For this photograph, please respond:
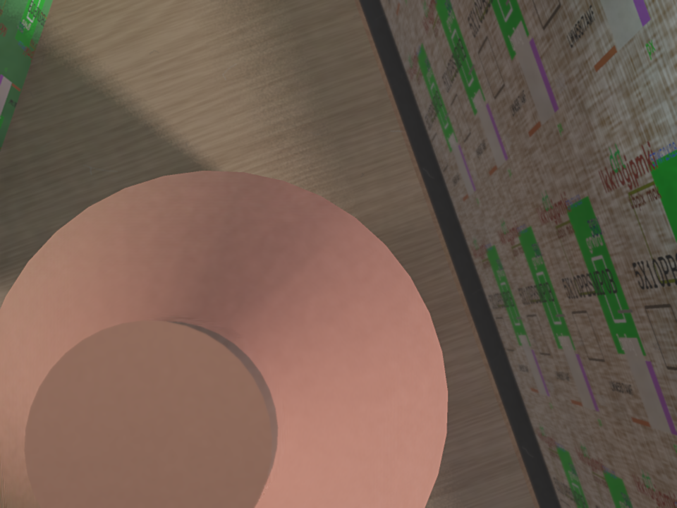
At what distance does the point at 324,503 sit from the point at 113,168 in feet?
0.967

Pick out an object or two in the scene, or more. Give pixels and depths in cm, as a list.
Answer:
- bottle [230, 384]: 14.4 cm

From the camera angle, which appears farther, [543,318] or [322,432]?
[543,318]

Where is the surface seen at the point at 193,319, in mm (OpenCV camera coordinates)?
(-20, 9, 166)

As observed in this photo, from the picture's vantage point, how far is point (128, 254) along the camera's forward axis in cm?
19.5

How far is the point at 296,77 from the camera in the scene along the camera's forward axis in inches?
18.17

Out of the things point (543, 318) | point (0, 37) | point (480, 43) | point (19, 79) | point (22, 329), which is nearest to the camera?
point (22, 329)

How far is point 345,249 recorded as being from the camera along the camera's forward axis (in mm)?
212

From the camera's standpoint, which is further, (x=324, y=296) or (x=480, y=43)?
(x=480, y=43)

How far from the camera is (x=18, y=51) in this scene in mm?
442

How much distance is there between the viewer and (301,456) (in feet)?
0.571

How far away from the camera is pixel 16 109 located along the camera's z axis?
0.460 m

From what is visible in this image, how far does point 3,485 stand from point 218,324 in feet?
0.220

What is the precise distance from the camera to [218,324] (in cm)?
16.9

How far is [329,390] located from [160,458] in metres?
0.043

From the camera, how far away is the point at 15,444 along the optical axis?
0.645 feet

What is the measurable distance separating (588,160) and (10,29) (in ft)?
1.000

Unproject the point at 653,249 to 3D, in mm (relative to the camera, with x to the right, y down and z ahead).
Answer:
(145, -2, 546)
